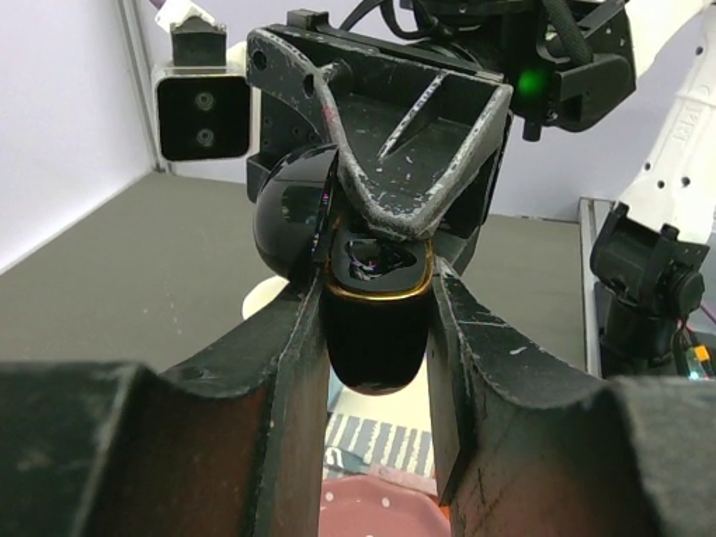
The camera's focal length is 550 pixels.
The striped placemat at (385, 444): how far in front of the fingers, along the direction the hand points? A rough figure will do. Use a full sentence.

The remaining forward travel before the fingers are even with the striped placemat at (385, 444) is 6 centimeters.

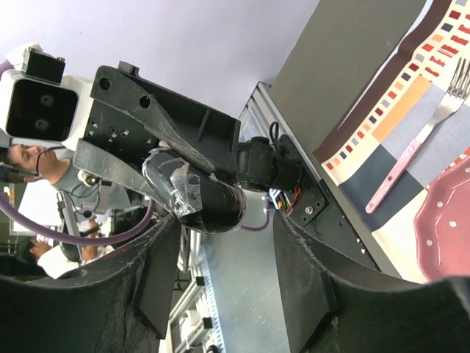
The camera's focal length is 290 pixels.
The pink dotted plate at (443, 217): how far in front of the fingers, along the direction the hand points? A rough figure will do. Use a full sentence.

The remaining forward travel before the fingers are even with the pink dotted plate at (443, 217) is 9 centimeters.

